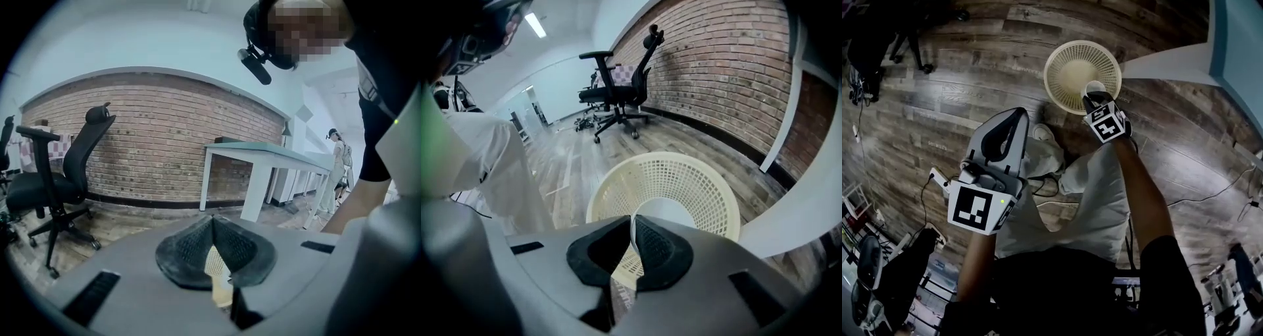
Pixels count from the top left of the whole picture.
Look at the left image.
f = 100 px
Compute the depth of the brick wall at pixel (164, 144) in camera coordinates. Use inches.
=> 35.7 inches
Compute the depth of the spot at pixel (201, 189) in camera coordinates. Use inches.
=> 43.8 inches
Compute the depth of the spot at pixel (235, 193) in camera coordinates. Use inches.
=> 49.3 inches
Compute the depth of the spot at pixel (275, 199) in camera coordinates. Use inches.
=> 56.8 inches
Compute the depth of the spot at pixel (210, 163) in camera coordinates. Use inches.
=> 40.2 inches
Compute the depth of the spot at pixel (183, 188) in camera coordinates. Use inches.
=> 41.3 inches
